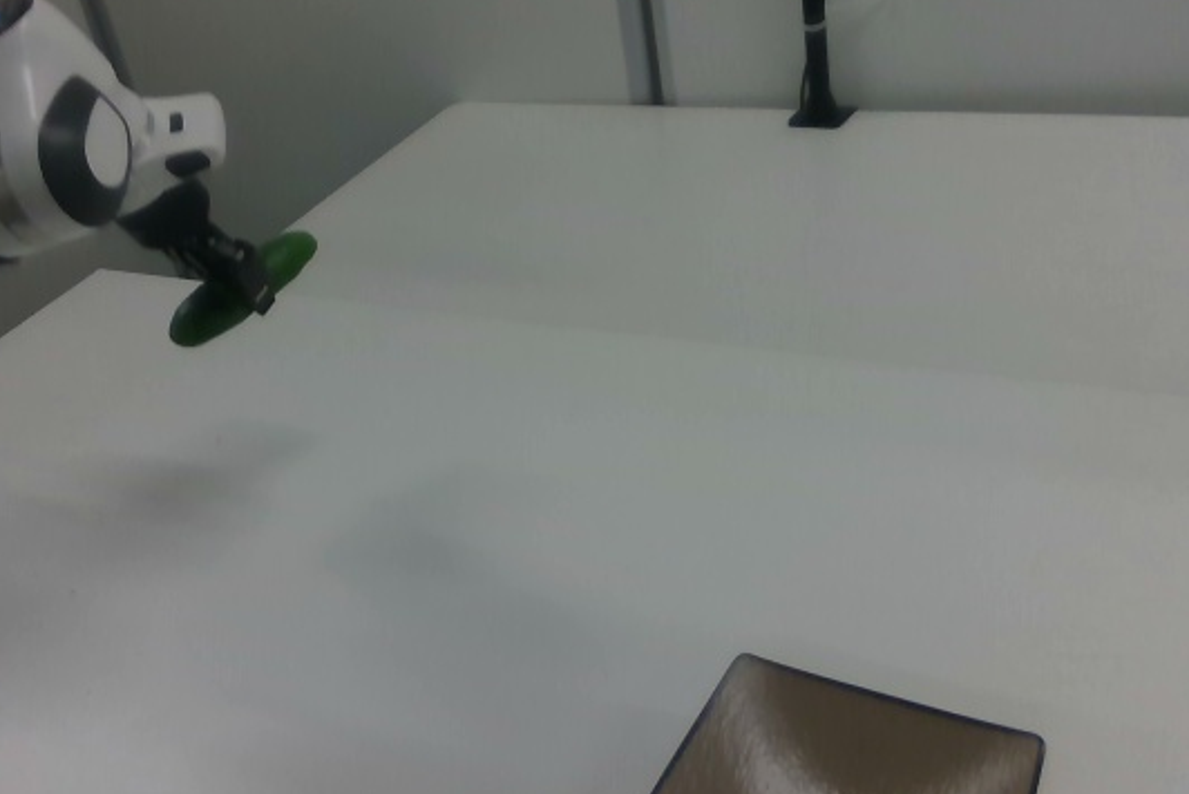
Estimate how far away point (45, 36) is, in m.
0.96
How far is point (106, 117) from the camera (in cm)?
97.2
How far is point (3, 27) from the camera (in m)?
0.94
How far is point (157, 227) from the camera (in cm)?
110.4
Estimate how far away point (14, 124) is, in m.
0.93
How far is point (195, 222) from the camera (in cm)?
112.0
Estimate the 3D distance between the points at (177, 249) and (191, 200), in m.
0.08
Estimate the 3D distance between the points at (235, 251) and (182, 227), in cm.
4.8
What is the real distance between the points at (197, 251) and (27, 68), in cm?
24.3
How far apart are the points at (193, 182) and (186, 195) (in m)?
0.02
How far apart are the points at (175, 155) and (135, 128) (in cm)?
3.5
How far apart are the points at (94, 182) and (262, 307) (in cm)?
28.6
